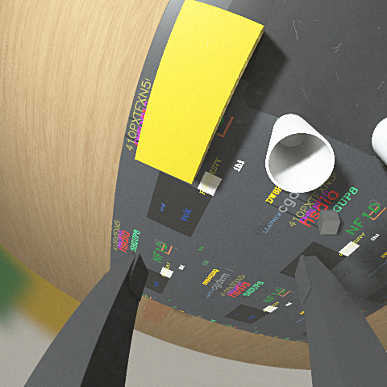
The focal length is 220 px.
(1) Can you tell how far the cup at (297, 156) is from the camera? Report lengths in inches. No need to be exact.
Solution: 11
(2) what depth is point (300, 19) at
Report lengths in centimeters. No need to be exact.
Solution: 20
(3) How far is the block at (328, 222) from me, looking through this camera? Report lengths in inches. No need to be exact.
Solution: 13
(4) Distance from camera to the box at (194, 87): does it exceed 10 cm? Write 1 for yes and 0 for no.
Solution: 1
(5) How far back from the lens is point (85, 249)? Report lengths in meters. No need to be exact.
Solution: 2.18
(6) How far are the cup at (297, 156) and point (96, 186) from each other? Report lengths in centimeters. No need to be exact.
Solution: 155
